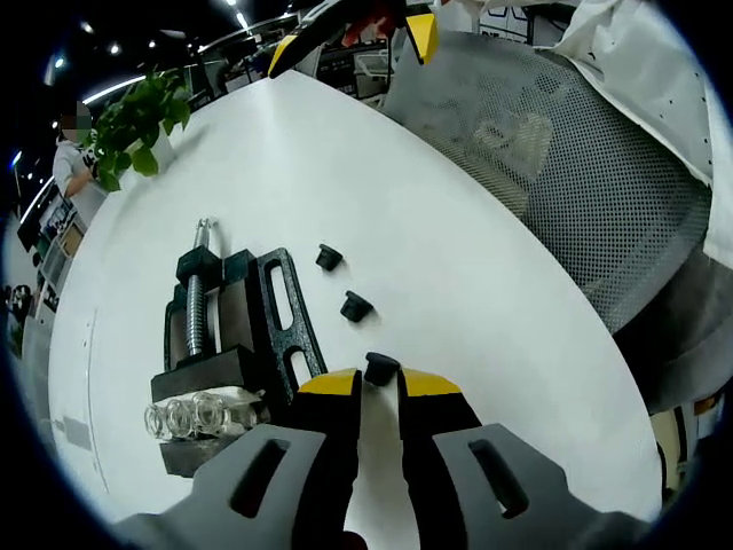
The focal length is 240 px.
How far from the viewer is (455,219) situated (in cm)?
18.8

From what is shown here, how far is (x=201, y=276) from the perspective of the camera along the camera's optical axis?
0.14 m

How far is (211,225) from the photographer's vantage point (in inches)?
8.88

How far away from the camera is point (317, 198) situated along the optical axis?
0.22m

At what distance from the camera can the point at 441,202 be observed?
0.20 m

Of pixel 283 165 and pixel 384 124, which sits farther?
pixel 384 124

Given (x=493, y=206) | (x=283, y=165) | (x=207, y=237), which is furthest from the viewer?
(x=283, y=165)

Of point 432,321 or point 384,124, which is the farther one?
point 384,124

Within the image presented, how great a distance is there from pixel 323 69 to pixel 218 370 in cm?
292.1

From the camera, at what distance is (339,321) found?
0.15 meters

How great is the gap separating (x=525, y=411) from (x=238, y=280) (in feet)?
0.65

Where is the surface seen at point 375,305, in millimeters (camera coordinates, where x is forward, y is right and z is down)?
(152, -1, 24)

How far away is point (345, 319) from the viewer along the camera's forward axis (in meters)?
0.15

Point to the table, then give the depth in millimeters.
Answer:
(458,229), 181 millimeters

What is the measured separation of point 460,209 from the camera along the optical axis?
19.4 centimetres

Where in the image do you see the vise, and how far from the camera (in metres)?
(246, 311), 0.128 metres

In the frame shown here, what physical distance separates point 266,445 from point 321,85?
81.6 cm

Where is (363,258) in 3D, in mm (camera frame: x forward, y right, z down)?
(174, -9, -6)

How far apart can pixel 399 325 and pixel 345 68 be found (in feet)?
9.61
